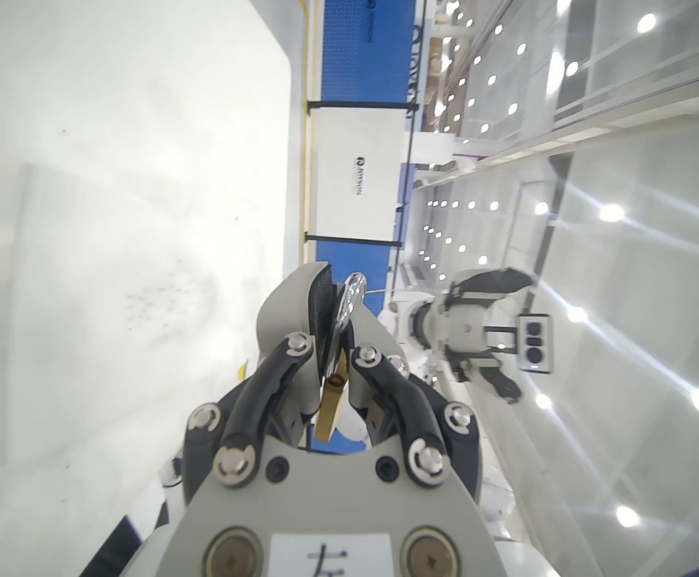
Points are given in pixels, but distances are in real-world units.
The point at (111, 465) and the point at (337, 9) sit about 3.62 meters from each other.
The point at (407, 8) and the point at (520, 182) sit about 8.12 meters from each other.
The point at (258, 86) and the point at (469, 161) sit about 10.57 meters from each other.
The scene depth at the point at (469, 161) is 8.95 meters.
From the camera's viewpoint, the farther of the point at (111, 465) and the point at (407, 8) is the point at (407, 8).
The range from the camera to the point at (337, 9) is 2.38 meters.
